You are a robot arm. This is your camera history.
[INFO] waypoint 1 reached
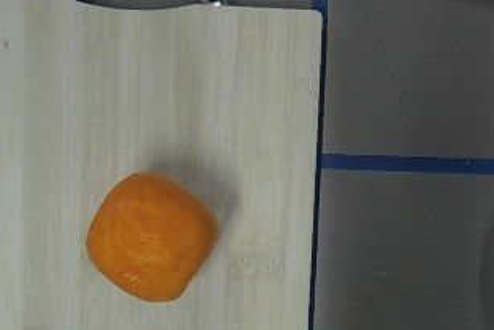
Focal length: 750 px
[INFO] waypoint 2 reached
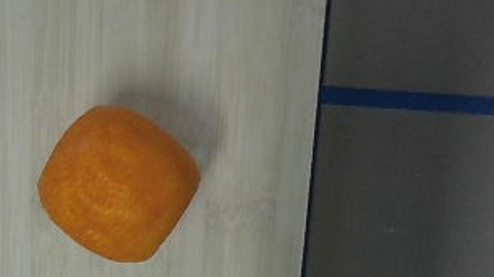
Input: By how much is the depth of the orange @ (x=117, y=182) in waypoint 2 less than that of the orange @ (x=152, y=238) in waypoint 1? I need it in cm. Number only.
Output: 11.4
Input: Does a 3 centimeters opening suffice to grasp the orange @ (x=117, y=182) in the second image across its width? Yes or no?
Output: No
